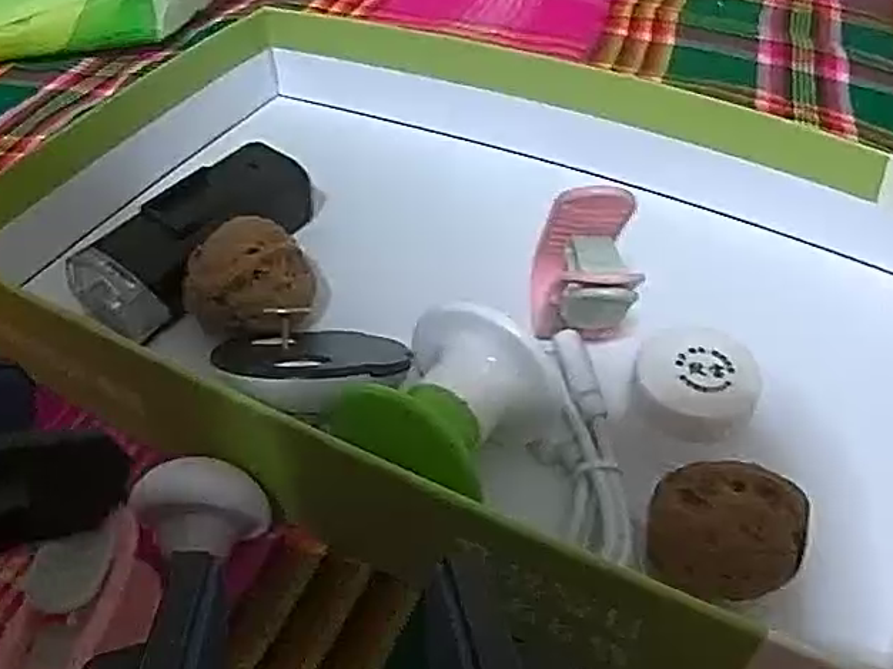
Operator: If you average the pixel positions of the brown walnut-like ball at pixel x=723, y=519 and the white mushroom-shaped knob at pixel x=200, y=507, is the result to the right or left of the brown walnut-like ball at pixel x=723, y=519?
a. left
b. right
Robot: a
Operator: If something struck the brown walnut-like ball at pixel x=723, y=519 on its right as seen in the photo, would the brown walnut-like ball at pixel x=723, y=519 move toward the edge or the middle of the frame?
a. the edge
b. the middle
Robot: b
